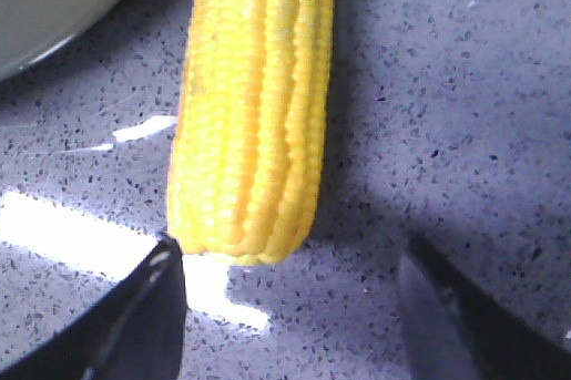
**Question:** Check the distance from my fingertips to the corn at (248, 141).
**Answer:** Close to 2.0 in.

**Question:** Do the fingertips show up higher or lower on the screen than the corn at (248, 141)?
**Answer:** In the shot, the fingertips appear lower than the corn at (248, 141).

